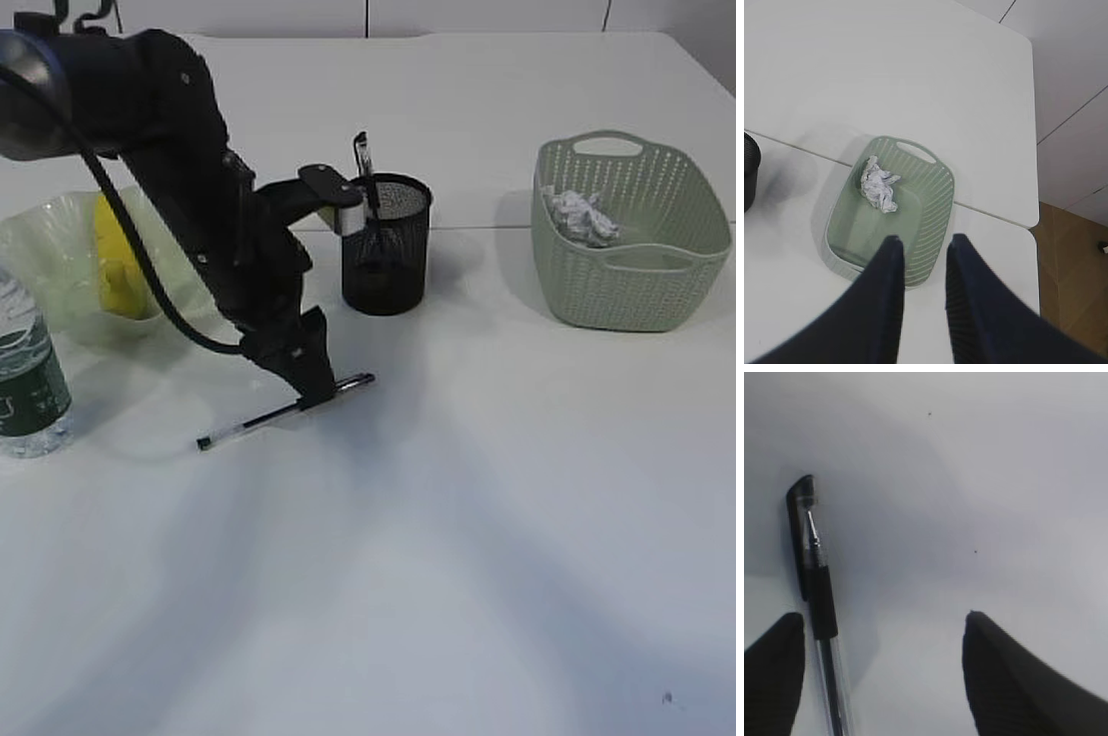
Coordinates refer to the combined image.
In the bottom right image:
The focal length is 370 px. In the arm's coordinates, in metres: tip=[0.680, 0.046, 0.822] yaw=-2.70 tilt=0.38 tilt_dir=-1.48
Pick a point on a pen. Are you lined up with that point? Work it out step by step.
Pen: pixel (817, 592)
Spot straight below the gripper: (869, 612)
Offset right in the image ≈ -0.022 m
Offset up in the image ≈ 0.010 m
Image right, in the arm's axes = (cos(yaw), sin(yaw)) = (cos(-2.70), sin(-2.70)) = (-0.904, -0.427)
Image up, in the arm's axes = (-sin(yaw), cos(yaw)) = (0.427, -0.904)
Move = offset right × image right + offset up × image up = -0.022 × (-0.904, -0.427) + 0.010 × (0.427, -0.904) = (0.024, 0.000) m
Target = tip + move = (0.680, 0.046) + (0.024, 0.000) = (0.704, 0.046) m
Length of the move = √(0.024² + 0.000²) = 0.024 m
Lined up (within 0.02 m)? 0.024 ≥ 0.02, so no
